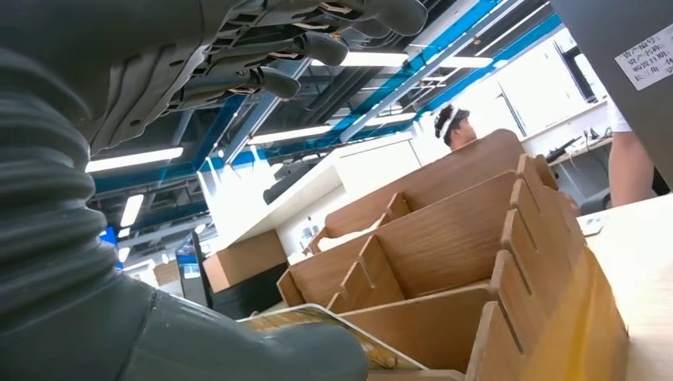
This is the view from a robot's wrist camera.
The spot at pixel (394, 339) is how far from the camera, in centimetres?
15
